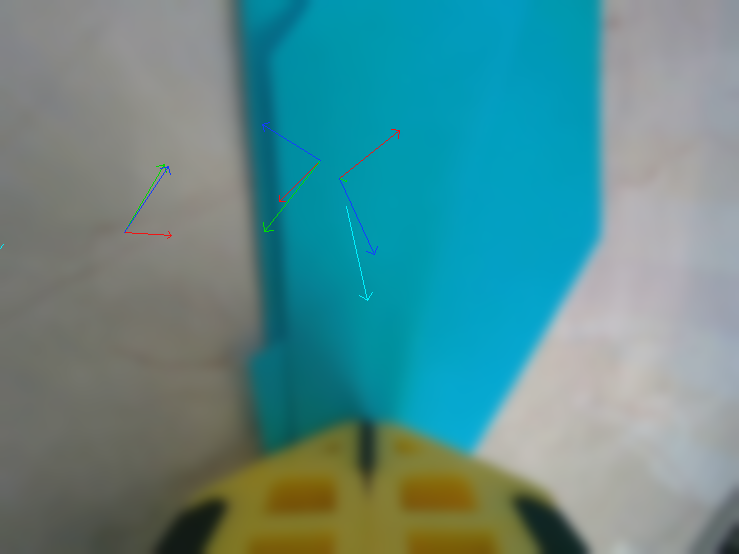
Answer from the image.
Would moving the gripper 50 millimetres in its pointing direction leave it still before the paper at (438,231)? No
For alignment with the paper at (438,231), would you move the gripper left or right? Right
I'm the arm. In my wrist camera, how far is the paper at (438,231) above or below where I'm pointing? Up: 39 millimetres
